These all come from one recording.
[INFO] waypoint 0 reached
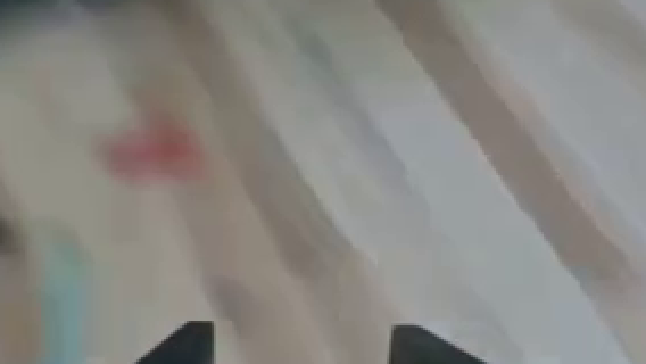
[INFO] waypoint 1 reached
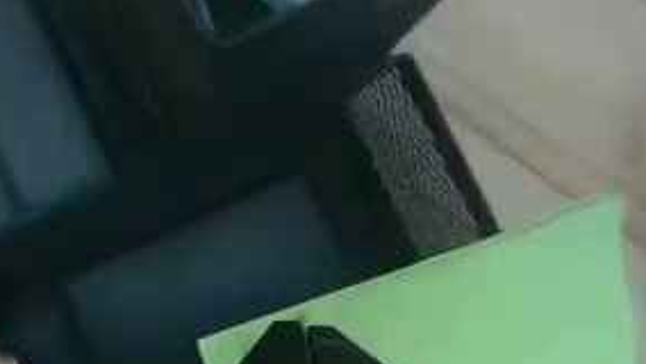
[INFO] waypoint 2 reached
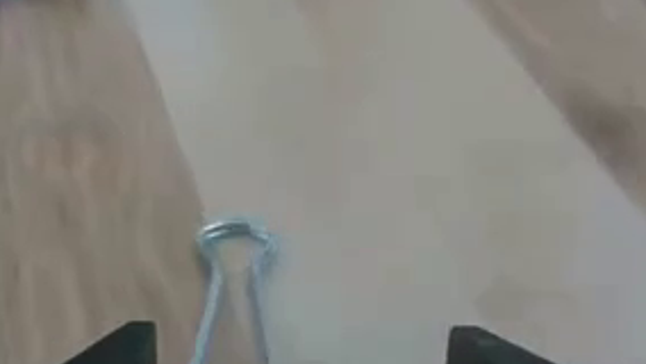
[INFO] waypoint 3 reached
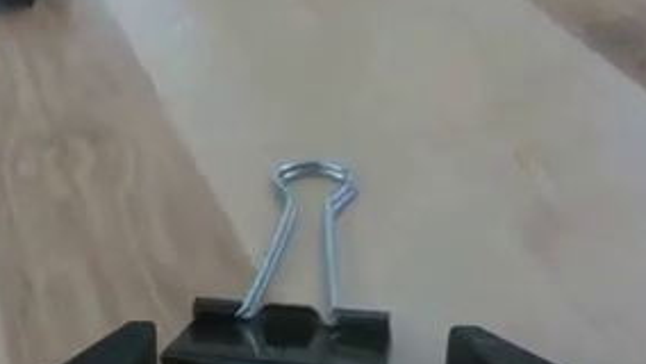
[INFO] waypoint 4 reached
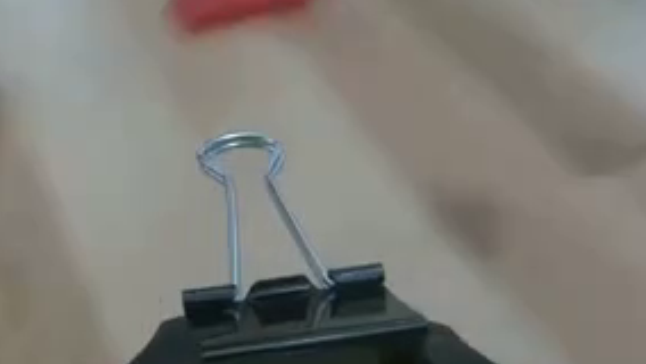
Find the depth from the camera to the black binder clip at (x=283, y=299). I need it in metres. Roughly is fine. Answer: 0.11
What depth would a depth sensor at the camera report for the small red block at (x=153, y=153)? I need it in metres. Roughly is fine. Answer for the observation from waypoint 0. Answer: 0.46
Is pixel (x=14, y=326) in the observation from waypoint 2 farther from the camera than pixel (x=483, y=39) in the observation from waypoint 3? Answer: No.
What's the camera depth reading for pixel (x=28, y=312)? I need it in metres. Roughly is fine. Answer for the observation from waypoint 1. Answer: 0.17
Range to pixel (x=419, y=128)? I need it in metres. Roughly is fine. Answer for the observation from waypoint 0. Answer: 0.45
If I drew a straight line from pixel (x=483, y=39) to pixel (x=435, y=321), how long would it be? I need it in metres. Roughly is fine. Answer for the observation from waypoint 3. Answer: 0.08
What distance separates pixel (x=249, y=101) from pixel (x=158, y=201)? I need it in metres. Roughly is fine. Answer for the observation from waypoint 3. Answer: 0.03
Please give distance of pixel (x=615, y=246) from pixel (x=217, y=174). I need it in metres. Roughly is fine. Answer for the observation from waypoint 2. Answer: 0.08
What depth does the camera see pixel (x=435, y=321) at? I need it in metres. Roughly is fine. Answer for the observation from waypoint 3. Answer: 0.13
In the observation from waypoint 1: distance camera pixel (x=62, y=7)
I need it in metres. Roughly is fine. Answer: 0.19
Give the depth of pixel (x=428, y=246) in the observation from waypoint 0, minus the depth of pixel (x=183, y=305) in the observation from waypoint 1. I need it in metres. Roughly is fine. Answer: 0.23
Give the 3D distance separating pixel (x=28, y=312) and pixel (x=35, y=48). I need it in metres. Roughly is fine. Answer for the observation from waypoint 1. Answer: 0.07
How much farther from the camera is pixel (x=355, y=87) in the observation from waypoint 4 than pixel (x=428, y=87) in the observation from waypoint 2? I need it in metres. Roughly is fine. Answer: 0.05
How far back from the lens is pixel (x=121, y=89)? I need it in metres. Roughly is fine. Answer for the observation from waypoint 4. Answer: 0.23
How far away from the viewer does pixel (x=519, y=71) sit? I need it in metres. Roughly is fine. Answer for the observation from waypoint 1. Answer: 0.23
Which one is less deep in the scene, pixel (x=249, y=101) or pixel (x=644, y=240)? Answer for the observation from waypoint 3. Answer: pixel (x=644, y=240)
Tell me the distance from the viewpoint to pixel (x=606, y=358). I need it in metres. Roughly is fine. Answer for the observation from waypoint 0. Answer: 0.37
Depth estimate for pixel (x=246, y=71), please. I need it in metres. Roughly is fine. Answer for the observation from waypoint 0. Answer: 0.48
